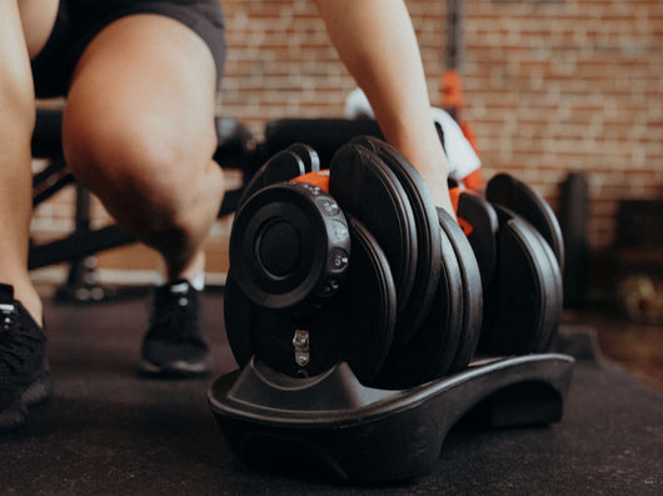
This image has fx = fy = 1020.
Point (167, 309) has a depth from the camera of 1.39m.
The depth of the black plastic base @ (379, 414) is 0.90m.
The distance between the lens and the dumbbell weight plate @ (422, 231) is 0.91m.
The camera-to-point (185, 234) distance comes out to 1.37m.
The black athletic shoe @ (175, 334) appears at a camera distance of 1.40m.
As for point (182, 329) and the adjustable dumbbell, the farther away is point (182, 329).
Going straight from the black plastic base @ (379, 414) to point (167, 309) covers 0.57m.
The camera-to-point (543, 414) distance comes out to 1.15m.
